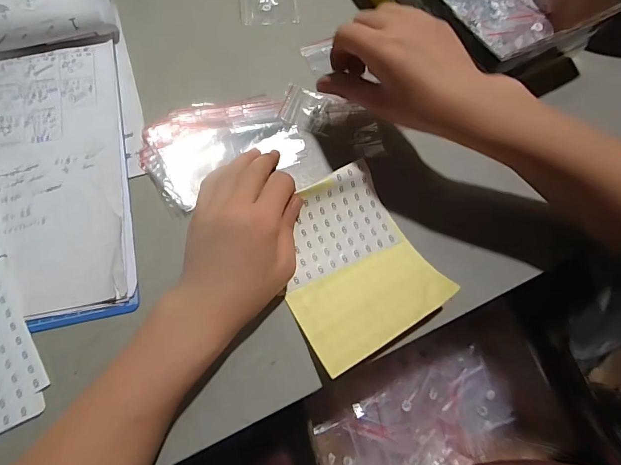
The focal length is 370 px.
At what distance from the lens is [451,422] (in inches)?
18.33

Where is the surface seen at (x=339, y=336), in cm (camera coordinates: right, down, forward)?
(2.1, 8.0, 30.4)

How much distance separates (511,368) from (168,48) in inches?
20.59

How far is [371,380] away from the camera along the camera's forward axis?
44.2cm

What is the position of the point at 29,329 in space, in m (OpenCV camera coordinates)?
(-0.218, 0.074, 0.271)

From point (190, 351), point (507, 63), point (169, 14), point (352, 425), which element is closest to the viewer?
point (190, 351)

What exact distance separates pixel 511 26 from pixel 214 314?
1.447ft

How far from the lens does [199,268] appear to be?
26.0 centimetres

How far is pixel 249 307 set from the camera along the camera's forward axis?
27.0 centimetres

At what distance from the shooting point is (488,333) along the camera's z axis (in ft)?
1.558

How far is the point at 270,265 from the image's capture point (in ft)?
0.900

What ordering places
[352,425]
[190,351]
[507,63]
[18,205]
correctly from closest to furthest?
[190,351] < [18,205] < [507,63] < [352,425]

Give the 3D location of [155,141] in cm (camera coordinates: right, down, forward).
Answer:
(-14.5, -8.5, 32.3)

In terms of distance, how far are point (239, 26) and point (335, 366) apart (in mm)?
364

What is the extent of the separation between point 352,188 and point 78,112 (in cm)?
26.9

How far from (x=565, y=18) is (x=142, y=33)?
0.473m

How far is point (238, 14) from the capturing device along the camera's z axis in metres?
0.397

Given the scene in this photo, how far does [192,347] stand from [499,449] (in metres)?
0.398

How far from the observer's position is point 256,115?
0.356 meters

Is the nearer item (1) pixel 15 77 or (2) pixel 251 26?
(1) pixel 15 77

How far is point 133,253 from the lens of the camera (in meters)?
0.302

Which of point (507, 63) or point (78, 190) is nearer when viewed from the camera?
point (78, 190)
